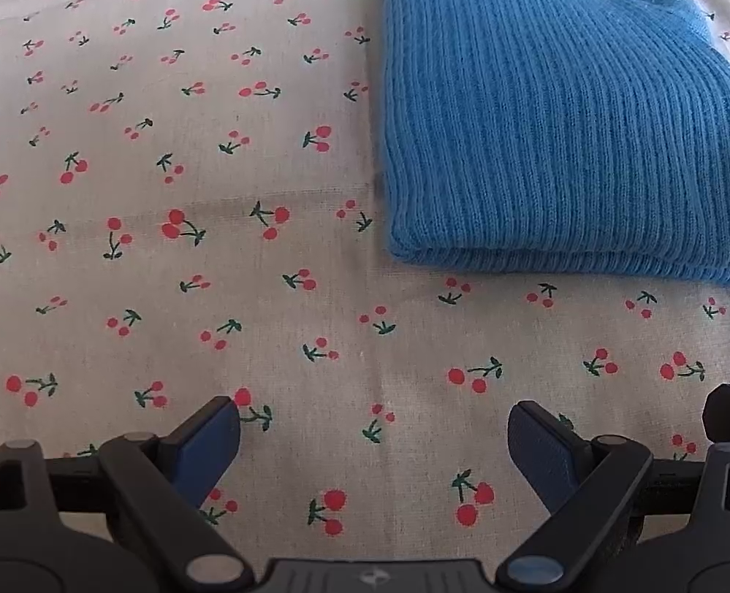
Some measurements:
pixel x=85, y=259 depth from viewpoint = 8 inches
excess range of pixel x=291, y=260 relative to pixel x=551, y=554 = 5 inches
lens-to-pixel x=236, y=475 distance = 6 inches
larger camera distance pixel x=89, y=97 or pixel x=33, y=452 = Pixel x=89, y=97
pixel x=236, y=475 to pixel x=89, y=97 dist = 8 inches
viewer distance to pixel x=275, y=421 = 6 inches
